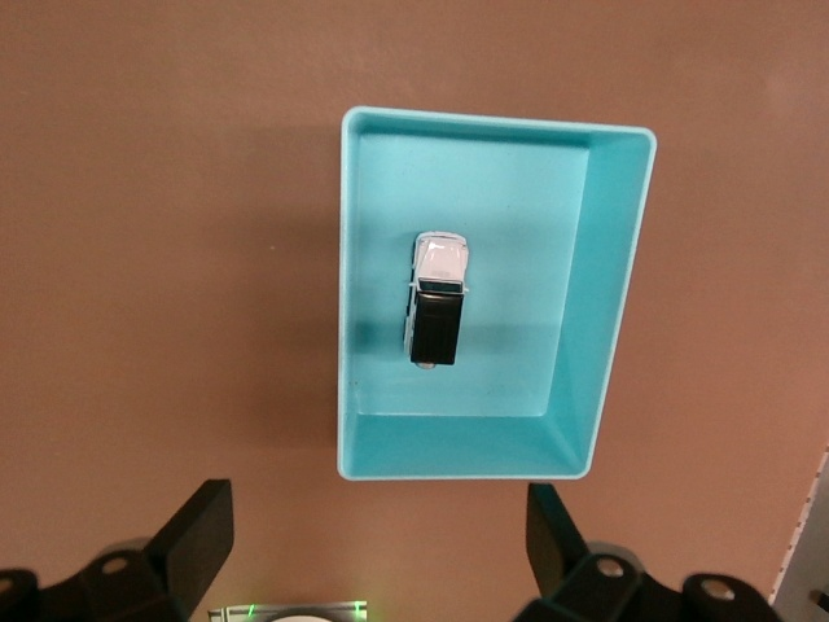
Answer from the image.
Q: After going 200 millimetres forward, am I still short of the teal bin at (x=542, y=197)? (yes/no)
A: yes
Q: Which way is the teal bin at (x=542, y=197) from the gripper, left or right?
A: right
